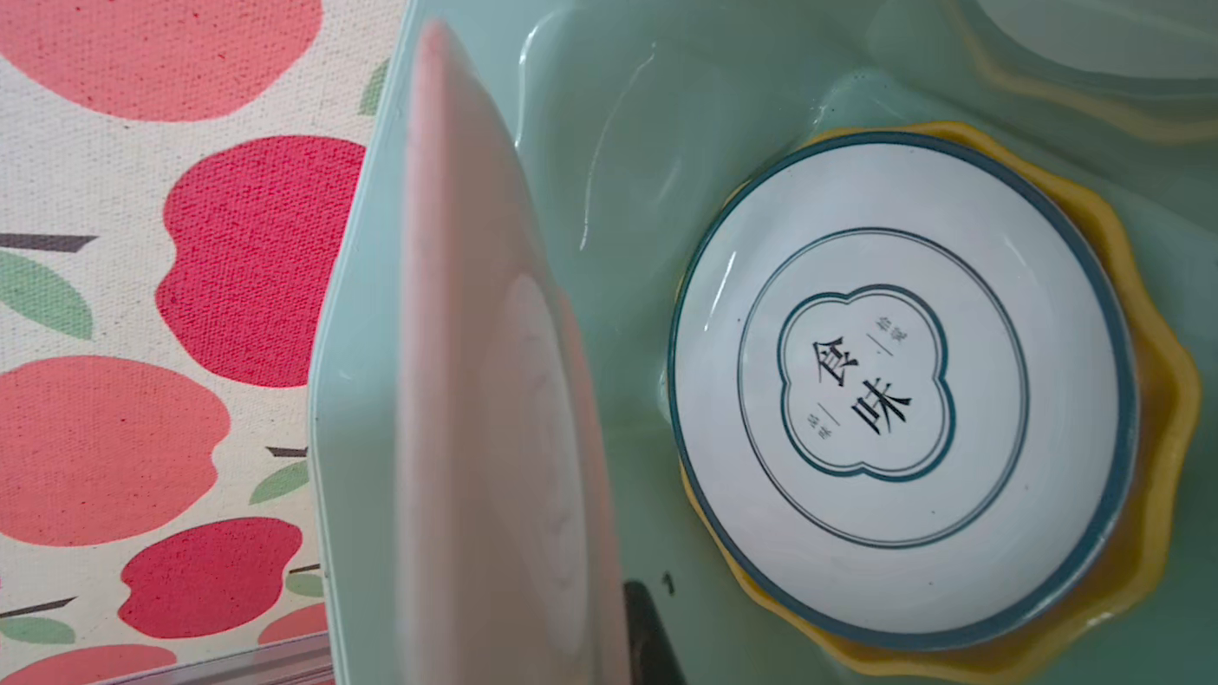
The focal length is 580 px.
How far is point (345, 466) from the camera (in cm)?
23.7
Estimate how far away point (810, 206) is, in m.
0.255
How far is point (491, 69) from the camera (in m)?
0.209
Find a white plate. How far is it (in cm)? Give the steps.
Pixel: (906, 406)
Edge pixels: (677, 436), (1130, 346)
Size in the image = sqrt((1130 - 677)^2 + (436 - 346)^2) = 462 px
Actual size: about 17.6 cm
Distance = focal length * actual size / size in the image = 580 * 17.6 / 462 = 22.1 cm
